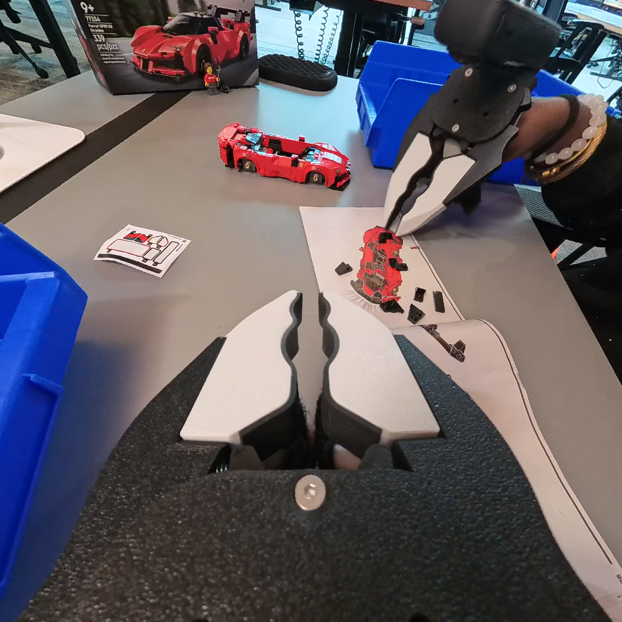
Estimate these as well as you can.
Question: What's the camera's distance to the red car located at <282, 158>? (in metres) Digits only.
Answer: 0.319

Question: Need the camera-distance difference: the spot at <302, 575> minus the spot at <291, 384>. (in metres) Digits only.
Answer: -0.036

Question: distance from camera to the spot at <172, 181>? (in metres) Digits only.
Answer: 0.311

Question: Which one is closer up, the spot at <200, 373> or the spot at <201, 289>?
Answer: spot at <200, 373>

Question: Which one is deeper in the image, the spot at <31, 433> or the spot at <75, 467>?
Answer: spot at <75, 467>

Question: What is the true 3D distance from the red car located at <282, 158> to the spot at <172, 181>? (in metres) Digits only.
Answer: 0.135

